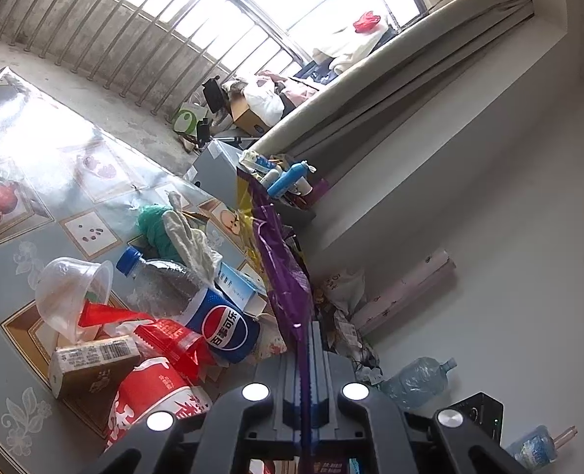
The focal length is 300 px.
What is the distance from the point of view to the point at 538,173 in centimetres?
142.4

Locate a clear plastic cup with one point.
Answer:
(73, 289)

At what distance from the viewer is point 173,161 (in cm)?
173.4

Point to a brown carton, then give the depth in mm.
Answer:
(92, 372), 171 mm

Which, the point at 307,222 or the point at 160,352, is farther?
the point at 307,222

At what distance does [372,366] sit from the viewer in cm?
157.1

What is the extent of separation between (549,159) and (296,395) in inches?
86.17

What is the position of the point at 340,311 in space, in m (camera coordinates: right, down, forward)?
(0.278, 0.431, 1.696)

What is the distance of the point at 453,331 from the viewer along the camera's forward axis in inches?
60.29

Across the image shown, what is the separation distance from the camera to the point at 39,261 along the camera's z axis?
9.14 inches

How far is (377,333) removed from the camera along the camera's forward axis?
1.791m

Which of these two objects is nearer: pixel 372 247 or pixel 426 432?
pixel 426 432

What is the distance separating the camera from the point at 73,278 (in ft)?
0.631

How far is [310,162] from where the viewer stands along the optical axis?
5.381 feet

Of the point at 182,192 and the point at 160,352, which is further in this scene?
the point at 182,192

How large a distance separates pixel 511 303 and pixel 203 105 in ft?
7.813

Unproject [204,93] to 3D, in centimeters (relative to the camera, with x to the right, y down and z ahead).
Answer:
(-54.7, -91.5, 170.6)

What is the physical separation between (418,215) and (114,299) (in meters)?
1.684

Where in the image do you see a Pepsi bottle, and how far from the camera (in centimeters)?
(200, 304), 30.3 centimeters

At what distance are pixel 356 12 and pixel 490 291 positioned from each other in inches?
88.13
